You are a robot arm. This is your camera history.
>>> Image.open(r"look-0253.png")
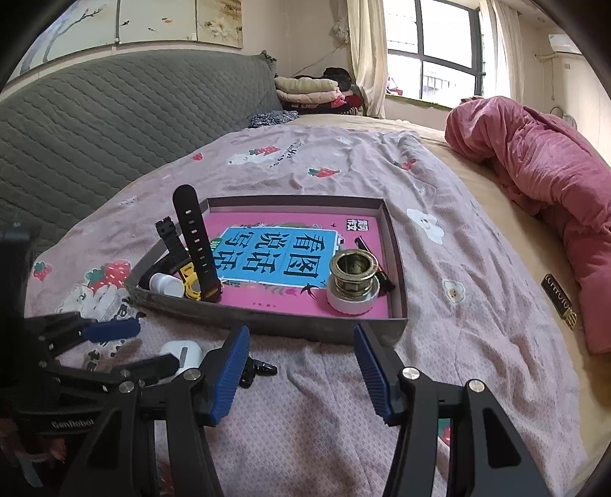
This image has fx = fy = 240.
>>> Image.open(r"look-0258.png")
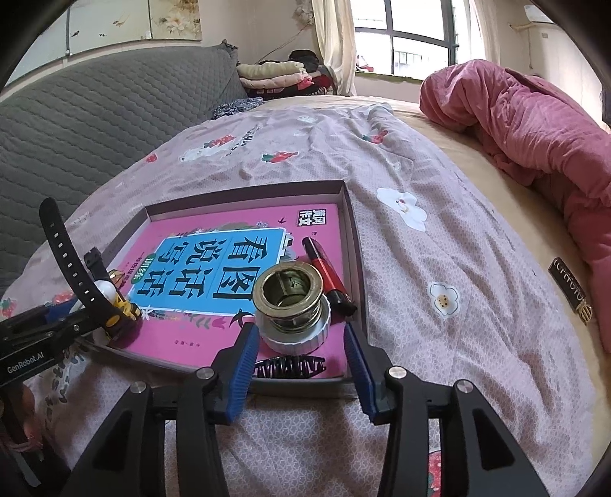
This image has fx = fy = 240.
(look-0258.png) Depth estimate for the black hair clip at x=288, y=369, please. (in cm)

13.2cm

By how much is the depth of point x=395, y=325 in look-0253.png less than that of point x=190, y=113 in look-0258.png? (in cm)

75.5cm

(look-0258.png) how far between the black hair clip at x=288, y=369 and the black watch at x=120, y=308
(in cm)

15.4cm

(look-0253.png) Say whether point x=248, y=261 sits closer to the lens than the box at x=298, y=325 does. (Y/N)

N

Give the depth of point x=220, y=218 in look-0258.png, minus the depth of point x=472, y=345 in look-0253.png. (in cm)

11.1cm

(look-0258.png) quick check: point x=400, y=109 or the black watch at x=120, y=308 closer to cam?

the black watch at x=120, y=308

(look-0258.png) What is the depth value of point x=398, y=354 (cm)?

13.7cm

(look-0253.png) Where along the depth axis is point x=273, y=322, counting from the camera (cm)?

18.8cm

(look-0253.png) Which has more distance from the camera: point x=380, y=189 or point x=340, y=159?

point x=340, y=159

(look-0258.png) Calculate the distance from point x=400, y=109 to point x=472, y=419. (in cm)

122.5cm

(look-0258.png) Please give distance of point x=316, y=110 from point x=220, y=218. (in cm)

62.4cm

